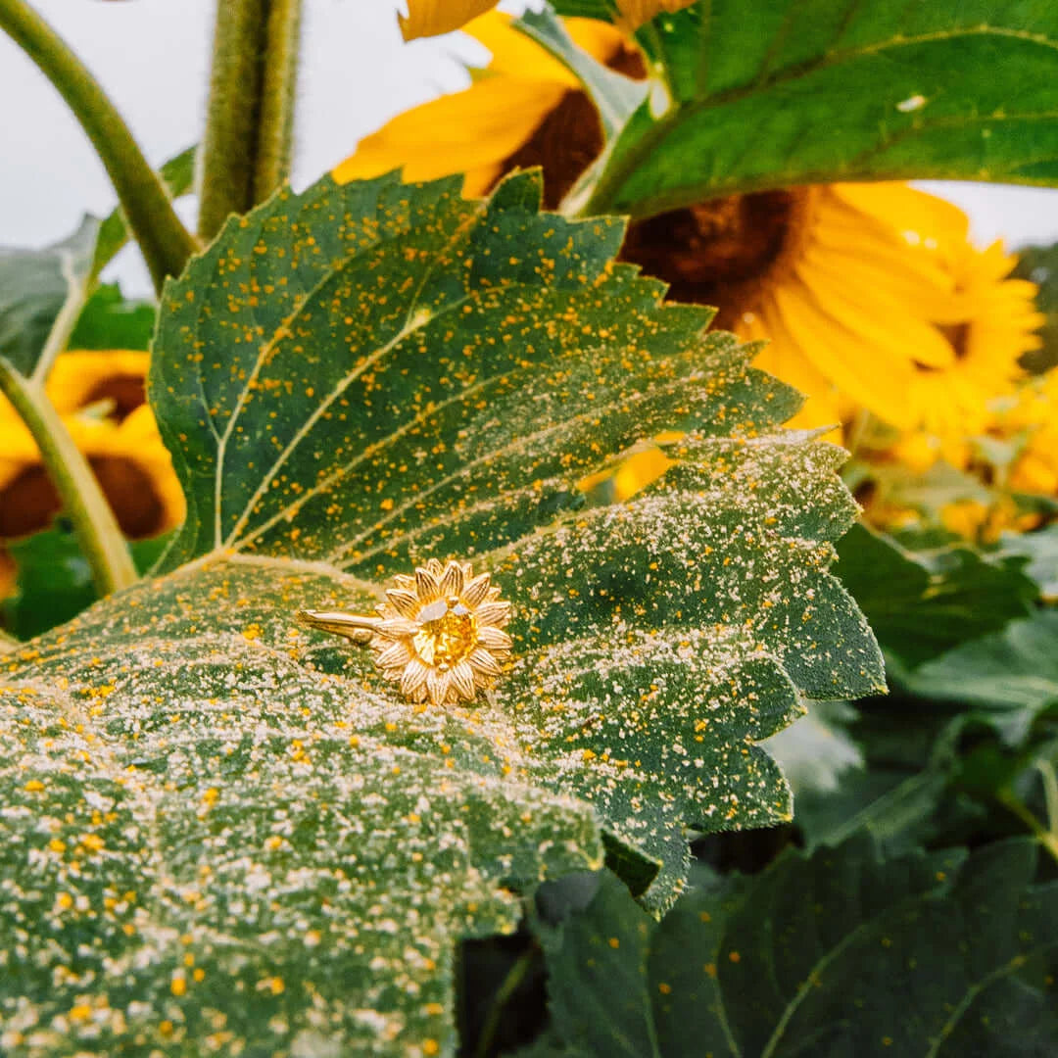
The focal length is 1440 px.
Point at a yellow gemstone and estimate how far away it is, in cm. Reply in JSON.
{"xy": [445, 633], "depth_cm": 13.2}
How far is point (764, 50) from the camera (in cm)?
16.8
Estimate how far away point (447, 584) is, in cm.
14.3
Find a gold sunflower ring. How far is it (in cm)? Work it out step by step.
Pixel: (431, 633)
Endpoints: (298, 618), (509, 639)
Apparent size = √((509 - 298)² + (639 - 618)²) = 212 px
Real size ≈ 2.1 cm
Distance = focal length × real size / apparent size = 1440 × 2.1 / 212 = 14.3 cm
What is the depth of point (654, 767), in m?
0.126
